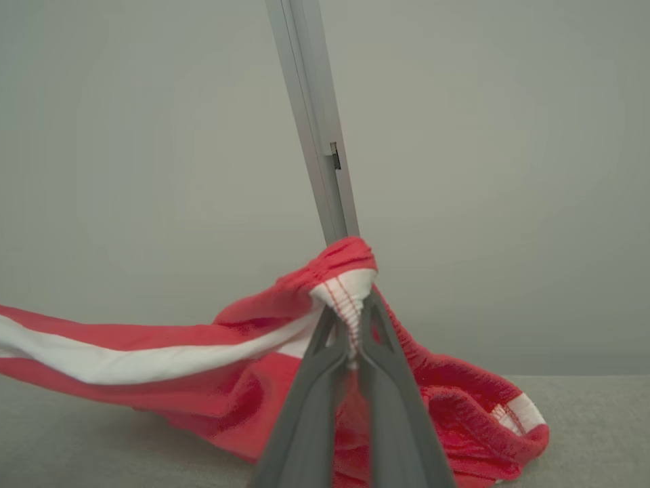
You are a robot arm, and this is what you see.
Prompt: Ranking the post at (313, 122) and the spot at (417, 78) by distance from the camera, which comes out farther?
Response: The post at (313, 122).

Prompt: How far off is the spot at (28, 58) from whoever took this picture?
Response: 52.5 centimetres.

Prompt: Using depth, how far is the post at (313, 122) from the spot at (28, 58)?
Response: 44.7 centimetres.

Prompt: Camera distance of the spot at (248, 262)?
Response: 60.6 centimetres.

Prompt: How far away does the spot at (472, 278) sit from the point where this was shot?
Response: 48.5 centimetres.

